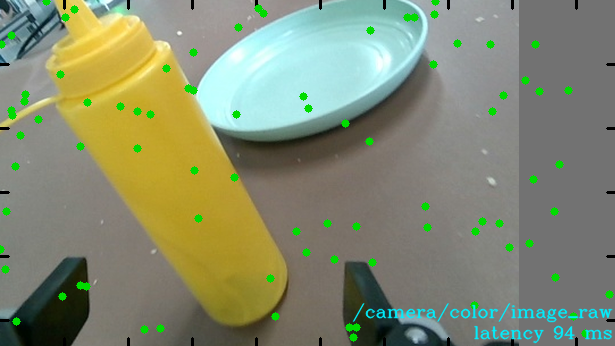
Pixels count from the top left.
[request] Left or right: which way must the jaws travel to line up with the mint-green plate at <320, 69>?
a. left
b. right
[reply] b.
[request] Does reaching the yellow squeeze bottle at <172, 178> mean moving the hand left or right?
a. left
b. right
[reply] a.
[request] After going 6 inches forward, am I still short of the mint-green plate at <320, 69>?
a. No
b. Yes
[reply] b.
